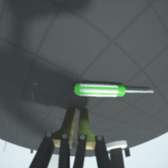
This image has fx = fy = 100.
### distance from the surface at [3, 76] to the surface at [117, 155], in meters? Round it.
0.37

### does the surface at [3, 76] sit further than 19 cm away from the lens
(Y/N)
N.

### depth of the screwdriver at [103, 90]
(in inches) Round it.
4

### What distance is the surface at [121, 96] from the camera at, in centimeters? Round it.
12

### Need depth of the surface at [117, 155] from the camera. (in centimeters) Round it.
27

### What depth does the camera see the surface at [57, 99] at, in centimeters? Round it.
12

